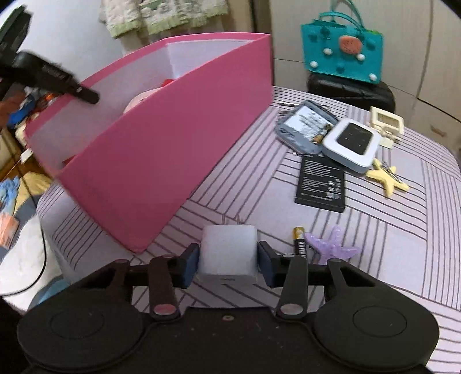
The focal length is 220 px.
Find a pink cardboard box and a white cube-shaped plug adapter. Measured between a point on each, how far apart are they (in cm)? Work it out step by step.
Pink cardboard box: pixel (173, 150), depth ≈ 16.2 cm
White cube-shaped plug adapter: pixel (228, 256), depth ≈ 12.3 cm
Gap in the image plane ≈ 8.4 cm
Depth gap = 16.2 - 12.3 = 3.9 cm
Distance = √(gap in the image plane² + depth gap²) = √(8.4² + 3.9²) = 9.3 cm
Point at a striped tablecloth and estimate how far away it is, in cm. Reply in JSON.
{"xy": [360, 244], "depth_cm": 15.6}
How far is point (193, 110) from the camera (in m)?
0.16
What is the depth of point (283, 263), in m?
0.10
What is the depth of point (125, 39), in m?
0.64
